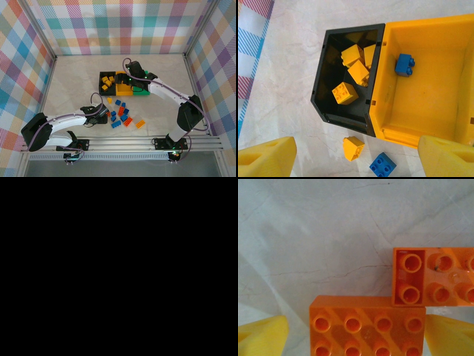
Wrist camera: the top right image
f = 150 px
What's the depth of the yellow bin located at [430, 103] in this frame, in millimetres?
238 mm

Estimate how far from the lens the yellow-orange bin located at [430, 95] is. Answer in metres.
0.240 m

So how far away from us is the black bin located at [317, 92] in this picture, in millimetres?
269 mm

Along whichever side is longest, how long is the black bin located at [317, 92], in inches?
7.2 in

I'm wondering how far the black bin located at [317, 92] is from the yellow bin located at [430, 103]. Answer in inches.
7.7 in

